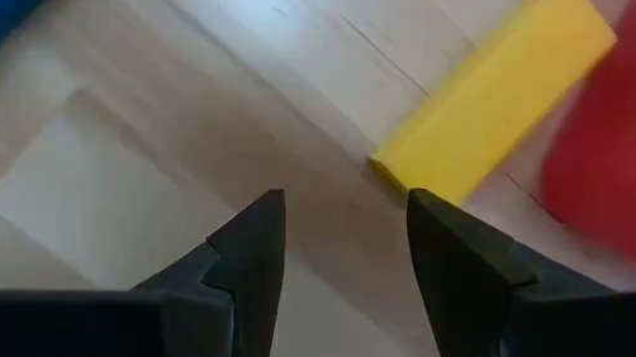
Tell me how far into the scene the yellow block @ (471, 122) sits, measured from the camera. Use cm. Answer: Roughly 11.5 cm
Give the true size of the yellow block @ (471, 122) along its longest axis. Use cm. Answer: Roughly 7.5 cm
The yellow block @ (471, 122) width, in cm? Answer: Roughly 2.7 cm
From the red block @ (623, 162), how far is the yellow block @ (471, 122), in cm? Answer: Roughly 4.0 cm
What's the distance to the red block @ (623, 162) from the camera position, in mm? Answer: Roughly 107 mm
